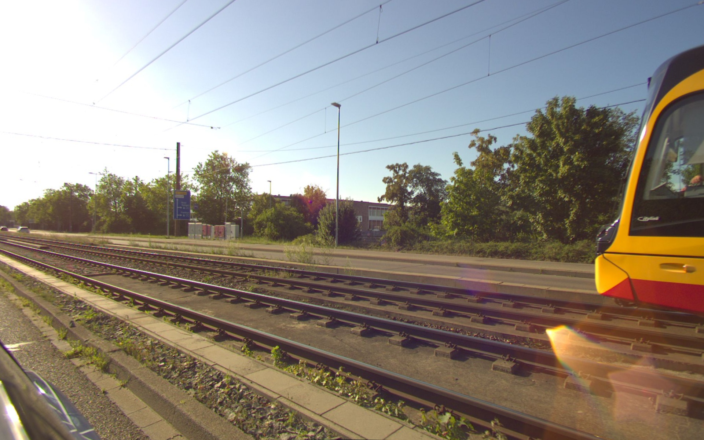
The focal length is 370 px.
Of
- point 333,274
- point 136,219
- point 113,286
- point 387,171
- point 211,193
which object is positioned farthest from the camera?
point 136,219

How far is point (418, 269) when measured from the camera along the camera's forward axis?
13703mm

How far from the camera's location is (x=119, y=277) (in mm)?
11644

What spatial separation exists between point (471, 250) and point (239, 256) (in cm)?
1047

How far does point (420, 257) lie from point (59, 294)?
13181 mm

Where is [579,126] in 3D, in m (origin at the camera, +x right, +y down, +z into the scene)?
(8.82, -3.40, 13.88)

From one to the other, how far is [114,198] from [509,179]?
3059 inches

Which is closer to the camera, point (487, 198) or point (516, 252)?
point (516, 252)

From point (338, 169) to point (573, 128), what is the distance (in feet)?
40.3

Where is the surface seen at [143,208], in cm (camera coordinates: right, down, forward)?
(-4036, -199, 7285)

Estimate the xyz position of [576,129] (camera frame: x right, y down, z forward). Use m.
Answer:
(8.82, -3.31, 14.02)

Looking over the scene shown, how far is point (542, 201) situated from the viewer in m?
15.0

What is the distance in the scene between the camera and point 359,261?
1741 centimetres

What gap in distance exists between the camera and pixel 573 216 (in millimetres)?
14634

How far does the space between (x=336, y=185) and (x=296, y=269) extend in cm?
1018

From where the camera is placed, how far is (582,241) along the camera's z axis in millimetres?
14538

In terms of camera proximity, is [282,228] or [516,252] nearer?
[516,252]

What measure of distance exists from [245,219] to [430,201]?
3208 cm

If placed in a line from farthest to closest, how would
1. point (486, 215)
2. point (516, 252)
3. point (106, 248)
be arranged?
point (106, 248) → point (486, 215) → point (516, 252)

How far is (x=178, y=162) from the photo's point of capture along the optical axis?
43.5 meters

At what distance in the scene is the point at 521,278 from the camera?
11238 millimetres

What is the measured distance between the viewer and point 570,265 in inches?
516
